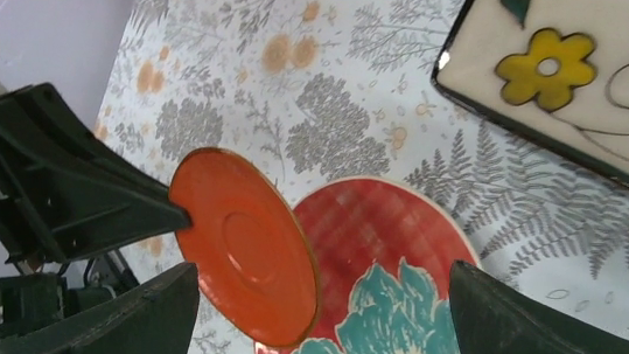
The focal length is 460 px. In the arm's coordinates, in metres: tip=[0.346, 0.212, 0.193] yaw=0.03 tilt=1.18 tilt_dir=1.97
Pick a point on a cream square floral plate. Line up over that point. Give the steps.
Cream square floral plate: at (573, 46)
Where the gripper would land: (517, 279)
Offset right in the image ≈ 0.053 m
Offset up in the image ≈ 0.116 m
Image right, in the arm's axes = (cos(yaw), sin(yaw)) = (cos(0.03), sin(0.03)) = (1.000, 0.030)
Image up, in the arm's axes = (-sin(yaw), cos(yaw)) = (-0.030, 1.000)
Move = offset right × image right + offset up × image up = 0.053 × (1.000, 0.030) + 0.116 × (-0.030, 1.000) = (0.050, 0.118) m
Target = tip + move = (0.346, 0.212) + (0.050, 0.118) = (0.396, 0.330) m
Length of the move = √(0.050² + 0.118²) = 0.128 m
Lined up before moving (within 0.02 m)? 0.128 ≥ 0.02, so no
